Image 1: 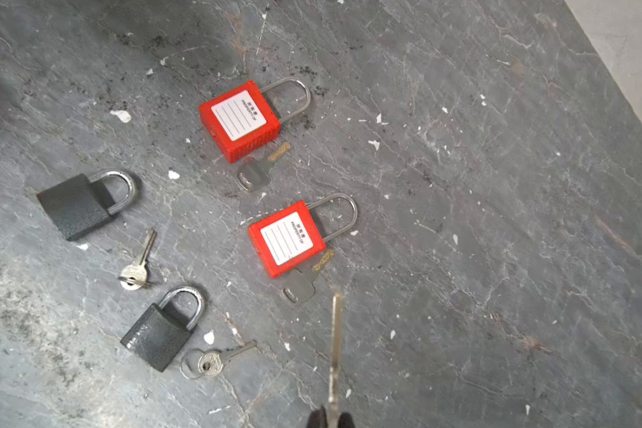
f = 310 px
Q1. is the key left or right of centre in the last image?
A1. left

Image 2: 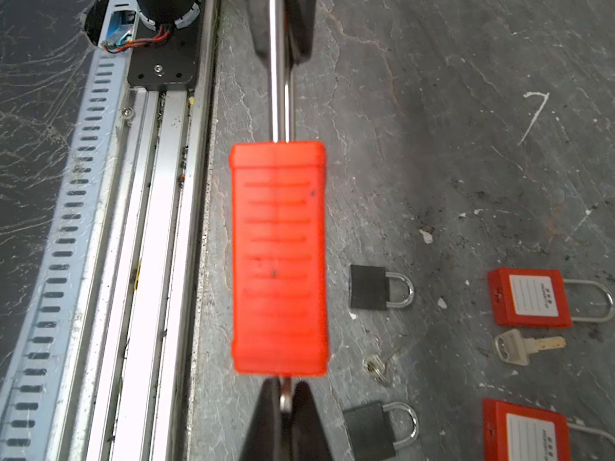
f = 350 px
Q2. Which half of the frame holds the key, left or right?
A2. right

